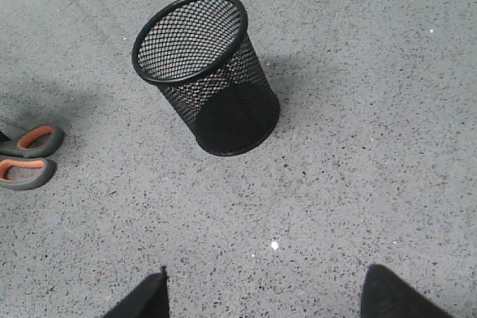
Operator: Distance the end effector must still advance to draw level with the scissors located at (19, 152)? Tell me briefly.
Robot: Around 12.3 inches to go.
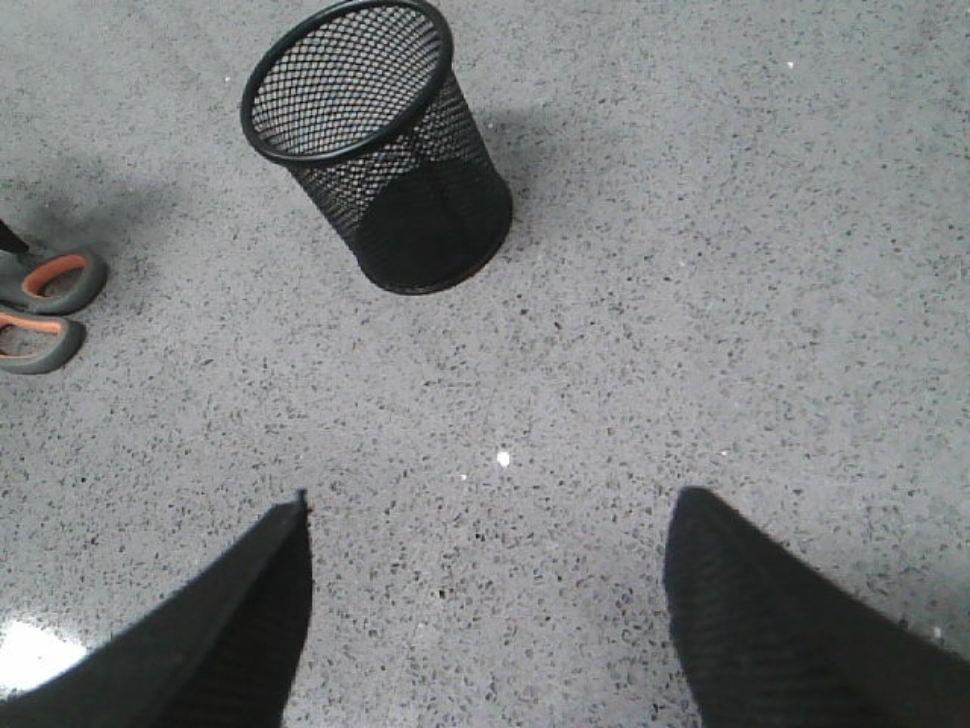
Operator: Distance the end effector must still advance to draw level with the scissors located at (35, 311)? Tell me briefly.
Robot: Around 12.0 inches to go.
